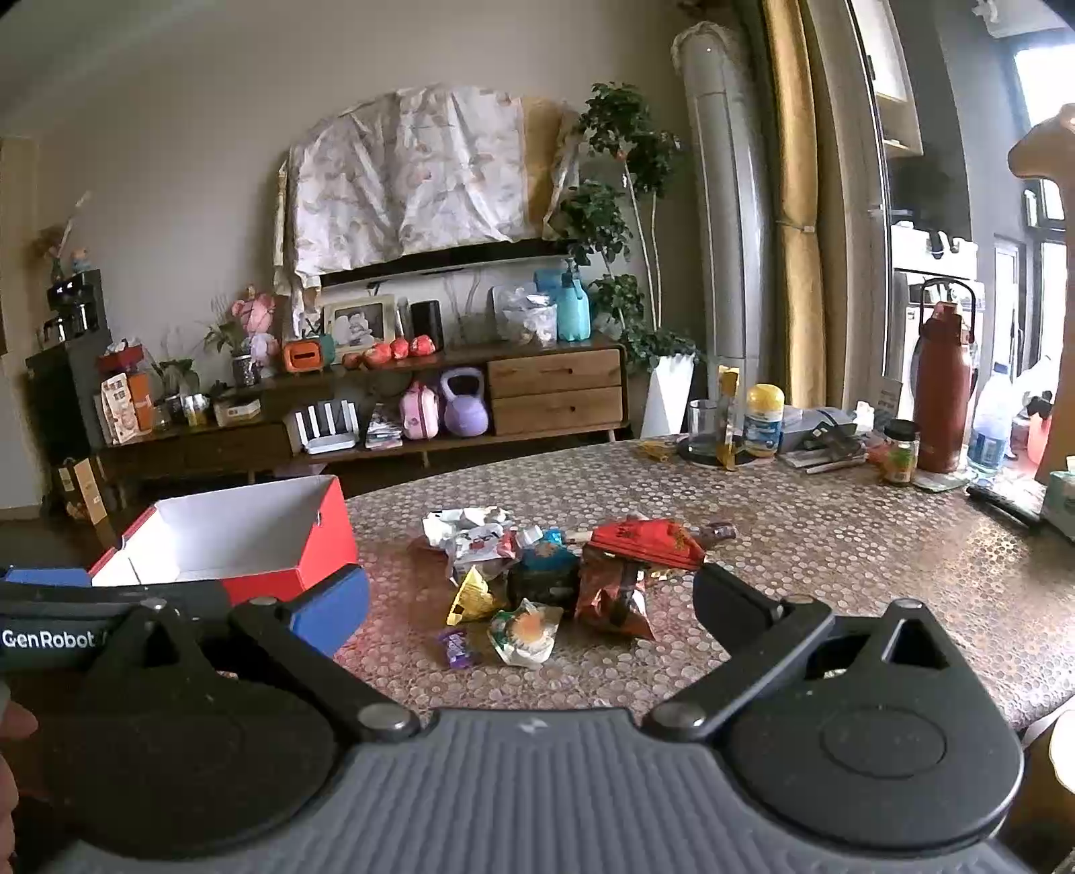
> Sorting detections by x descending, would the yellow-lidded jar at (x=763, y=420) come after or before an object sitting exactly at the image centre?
before
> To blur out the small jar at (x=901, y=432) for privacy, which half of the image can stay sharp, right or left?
left
